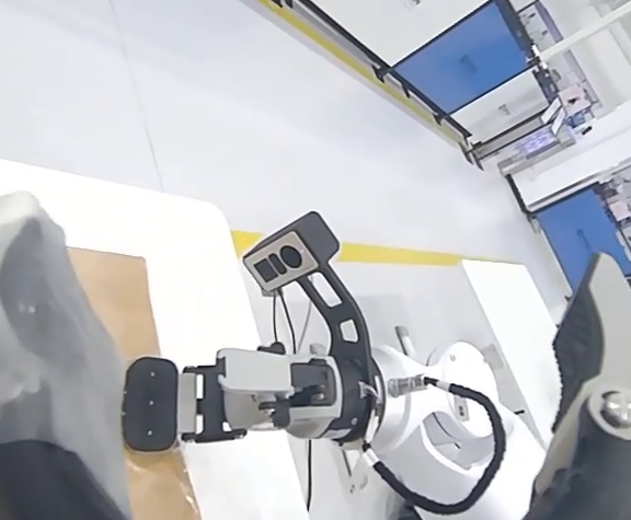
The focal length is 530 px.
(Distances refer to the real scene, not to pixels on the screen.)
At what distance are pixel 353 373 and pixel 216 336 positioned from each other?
1.058 ft

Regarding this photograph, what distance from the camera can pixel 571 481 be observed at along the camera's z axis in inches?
2.84

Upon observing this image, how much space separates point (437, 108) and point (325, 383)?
16.242ft

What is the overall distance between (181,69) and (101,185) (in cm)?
152.1

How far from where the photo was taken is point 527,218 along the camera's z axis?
6553 mm

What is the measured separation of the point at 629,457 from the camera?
74mm

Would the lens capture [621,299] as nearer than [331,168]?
Yes

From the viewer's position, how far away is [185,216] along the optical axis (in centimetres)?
70.2

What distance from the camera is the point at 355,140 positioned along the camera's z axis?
10.370 ft

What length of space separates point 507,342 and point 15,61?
1543 millimetres

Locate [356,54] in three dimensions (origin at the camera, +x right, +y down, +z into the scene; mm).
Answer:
(318, -1579, 3920)

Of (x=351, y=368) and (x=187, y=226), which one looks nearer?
(x=351, y=368)

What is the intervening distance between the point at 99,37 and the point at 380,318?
162.6cm

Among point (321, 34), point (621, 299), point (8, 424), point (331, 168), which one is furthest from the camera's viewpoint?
point (321, 34)

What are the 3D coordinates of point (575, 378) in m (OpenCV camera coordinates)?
(0.049, 0.022, 0.099)

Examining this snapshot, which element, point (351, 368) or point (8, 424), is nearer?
point (8, 424)

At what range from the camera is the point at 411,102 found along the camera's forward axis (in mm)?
4637

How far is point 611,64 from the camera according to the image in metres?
5.75

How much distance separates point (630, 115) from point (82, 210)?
6.05 metres

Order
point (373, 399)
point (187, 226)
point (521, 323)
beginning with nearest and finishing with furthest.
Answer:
point (373, 399) < point (187, 226) < point (521, 323)

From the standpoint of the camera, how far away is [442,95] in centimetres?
468.8

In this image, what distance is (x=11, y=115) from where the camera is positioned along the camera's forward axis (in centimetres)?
126.4

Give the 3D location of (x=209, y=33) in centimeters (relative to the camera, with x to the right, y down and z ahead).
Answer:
(-46.4, -99.9, 224.4)
